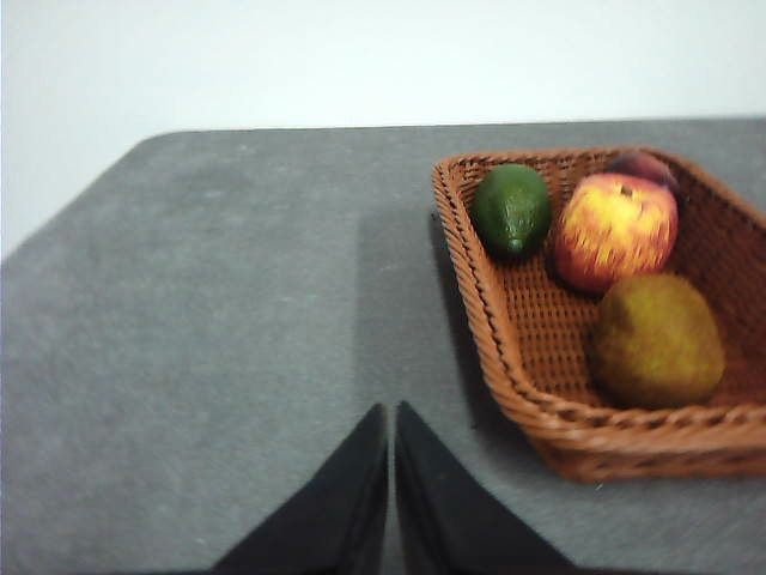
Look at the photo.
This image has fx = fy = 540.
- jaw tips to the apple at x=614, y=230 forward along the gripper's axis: 0.200 m
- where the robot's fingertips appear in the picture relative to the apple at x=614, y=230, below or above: below
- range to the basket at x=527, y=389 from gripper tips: 0.098 m
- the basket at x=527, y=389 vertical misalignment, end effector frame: 0.038 m down
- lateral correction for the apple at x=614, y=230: right
